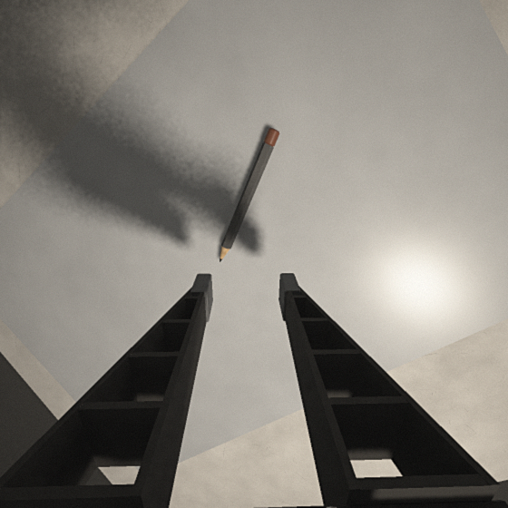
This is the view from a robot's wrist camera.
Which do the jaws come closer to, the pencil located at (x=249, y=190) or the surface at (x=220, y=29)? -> The nearer one: the pencil located at (x=249, y=190).
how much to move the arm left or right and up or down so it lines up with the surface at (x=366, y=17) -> Just 77 mm to the right and 158 mm up.
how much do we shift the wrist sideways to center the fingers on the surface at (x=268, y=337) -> About 19 mm to the right, I think.
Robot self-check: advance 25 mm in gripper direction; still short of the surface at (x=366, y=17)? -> yep
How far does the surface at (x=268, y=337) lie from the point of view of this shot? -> The camera is 238 mm from the surface at (x=268, y=337).
